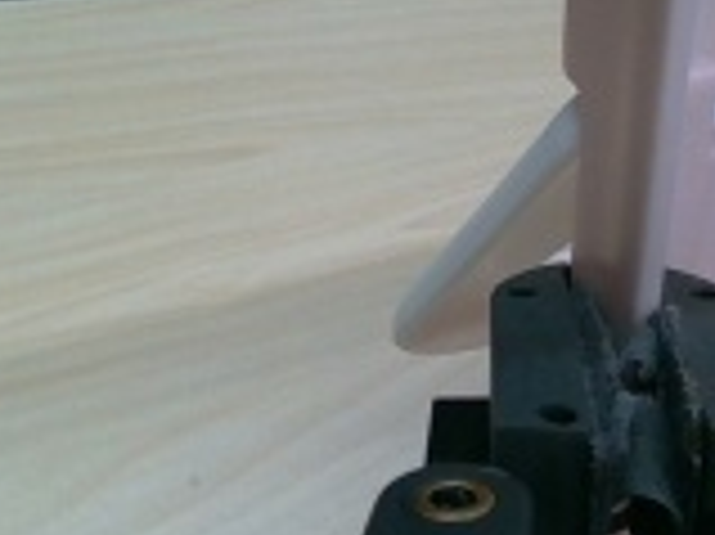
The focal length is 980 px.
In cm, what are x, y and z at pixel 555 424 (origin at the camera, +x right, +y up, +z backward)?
(1.7, -1.4, -8.3)

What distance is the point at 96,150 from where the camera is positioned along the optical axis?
1.245 feet

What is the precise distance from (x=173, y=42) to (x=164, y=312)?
14.9cm

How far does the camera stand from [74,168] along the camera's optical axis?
37.2 cm

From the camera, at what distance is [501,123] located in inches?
16.73

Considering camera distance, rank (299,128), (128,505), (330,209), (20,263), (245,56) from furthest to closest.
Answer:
(245,56) > (299,128) > (330,209) > (20,263) > (128,505)

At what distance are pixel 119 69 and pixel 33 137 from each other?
5.2 centimetres

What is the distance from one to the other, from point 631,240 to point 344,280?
0.252 meters

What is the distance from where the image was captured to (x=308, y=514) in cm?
28.5

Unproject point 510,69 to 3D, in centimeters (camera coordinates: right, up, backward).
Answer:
(7.2, 9.2, -45.5)

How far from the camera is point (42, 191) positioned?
1.186ft

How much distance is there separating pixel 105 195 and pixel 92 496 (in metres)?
0.122

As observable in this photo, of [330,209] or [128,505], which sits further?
[330,209]

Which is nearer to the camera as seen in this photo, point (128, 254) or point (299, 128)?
point (128, 254)

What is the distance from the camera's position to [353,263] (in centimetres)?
35.6

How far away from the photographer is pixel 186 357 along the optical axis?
319mm

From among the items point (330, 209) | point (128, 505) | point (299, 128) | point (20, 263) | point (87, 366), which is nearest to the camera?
point (128, 505)

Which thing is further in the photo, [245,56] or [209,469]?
[245,56]

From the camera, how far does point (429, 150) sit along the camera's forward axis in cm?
40.7

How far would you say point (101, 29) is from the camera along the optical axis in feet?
1.417

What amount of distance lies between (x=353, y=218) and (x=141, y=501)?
135 millimetres

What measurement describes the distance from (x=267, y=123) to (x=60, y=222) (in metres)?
0.093

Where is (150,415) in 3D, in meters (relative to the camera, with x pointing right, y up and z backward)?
(-0.060, -0.044, -0.302)
